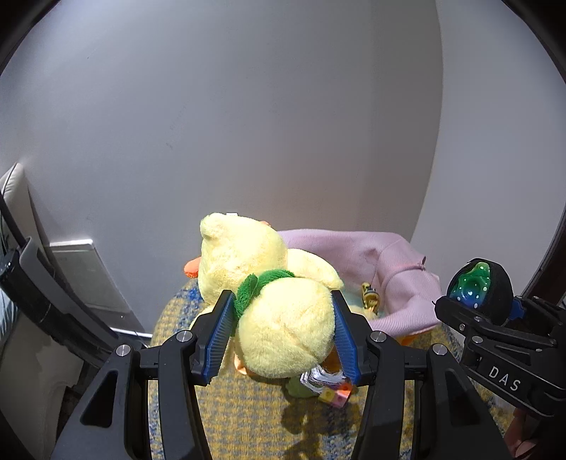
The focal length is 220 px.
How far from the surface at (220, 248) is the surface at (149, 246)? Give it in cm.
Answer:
In the real scene, the surface at (149, 246) and the surface at (220, 248) are separated by 44.3 centimeters, point to point.
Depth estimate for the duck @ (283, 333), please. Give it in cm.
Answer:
The depth at the duck @ (283, 333) is 9.5 centimeters.
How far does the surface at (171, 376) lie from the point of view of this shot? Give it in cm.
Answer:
The camera sees the surface at (171, 376) at a depth of 5.2 centimeters.
